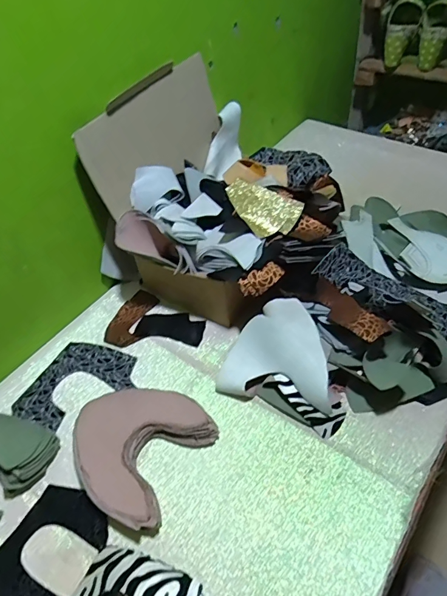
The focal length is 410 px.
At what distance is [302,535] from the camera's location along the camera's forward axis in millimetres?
490

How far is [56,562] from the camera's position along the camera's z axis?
495 millimetres

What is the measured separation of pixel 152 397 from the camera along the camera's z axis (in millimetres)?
595

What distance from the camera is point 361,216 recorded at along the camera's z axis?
2.395 ft

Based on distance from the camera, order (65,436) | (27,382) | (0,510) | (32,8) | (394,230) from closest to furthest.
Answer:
(32,8)
(0,510)
(65,436)
(27,382)
(394,230)

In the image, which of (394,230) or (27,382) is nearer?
(27,382)

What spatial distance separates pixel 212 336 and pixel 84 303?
239 mm

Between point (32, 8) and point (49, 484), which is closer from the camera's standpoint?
point (32, 8)

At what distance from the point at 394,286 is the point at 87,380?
0.517 meters

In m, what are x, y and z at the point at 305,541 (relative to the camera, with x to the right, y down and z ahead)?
(0.098, 0.289, 0.486)

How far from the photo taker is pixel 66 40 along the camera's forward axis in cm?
52.3

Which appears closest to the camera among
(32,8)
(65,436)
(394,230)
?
(32,8)

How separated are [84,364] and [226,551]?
355 millimetres

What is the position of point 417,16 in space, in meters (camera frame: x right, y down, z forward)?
(0.483, -0.701, 1.019)

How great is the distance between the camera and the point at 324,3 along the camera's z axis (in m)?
1.113

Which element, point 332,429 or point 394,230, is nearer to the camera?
point 332,429

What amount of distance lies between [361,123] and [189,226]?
2.720 ft

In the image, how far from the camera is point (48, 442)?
1.869 feet

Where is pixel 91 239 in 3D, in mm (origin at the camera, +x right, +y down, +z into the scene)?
(-225, -100, 697)

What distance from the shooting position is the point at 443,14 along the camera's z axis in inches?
39.18

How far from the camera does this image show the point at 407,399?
1.887 ft

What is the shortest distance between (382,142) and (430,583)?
2.849 ft

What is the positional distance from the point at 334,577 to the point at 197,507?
176 millimetres
